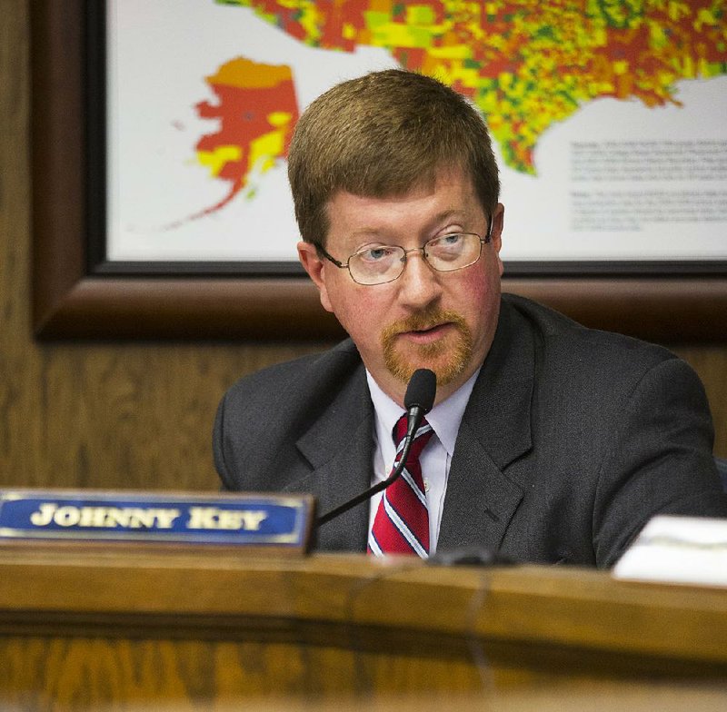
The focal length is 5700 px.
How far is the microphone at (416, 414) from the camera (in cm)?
493.7
